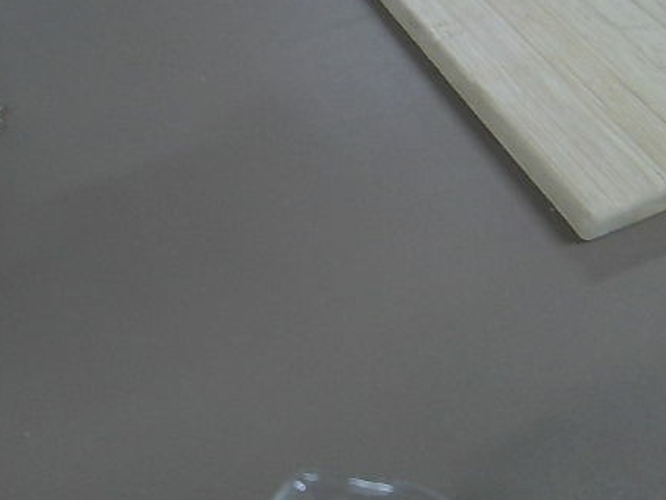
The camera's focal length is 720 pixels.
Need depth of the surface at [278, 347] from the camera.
30.7 centimetres
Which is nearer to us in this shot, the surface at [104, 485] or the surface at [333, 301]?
the surface at [104, 485]
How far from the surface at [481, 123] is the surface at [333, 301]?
13.1 centimetres
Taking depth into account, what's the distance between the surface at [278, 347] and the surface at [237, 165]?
11.0 centimetres
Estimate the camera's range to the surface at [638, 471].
26.8 centimetres
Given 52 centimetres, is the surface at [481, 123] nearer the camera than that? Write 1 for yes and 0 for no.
1
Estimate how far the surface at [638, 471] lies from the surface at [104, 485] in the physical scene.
19.8 centimetres
